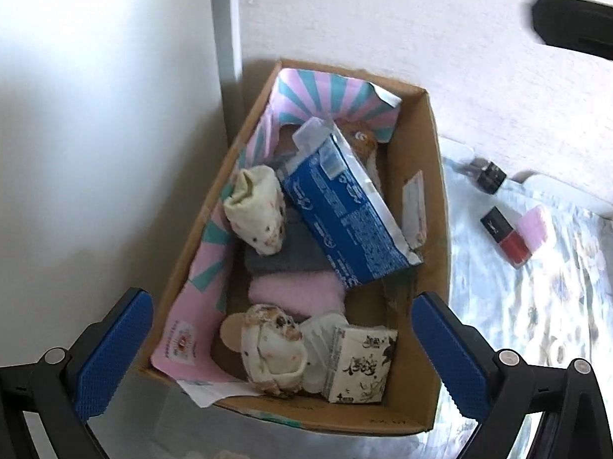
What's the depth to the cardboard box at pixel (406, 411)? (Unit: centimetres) approx. 17.0 centimetres
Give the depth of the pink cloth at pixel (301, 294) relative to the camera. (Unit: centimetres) approx. 24.8 centimetres
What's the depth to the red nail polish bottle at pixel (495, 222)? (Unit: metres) approx. 0.311 metres
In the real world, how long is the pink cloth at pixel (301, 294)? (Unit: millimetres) approx. 80 millimetres
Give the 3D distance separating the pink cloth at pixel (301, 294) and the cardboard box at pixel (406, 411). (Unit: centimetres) approx. 12.7 centimetres
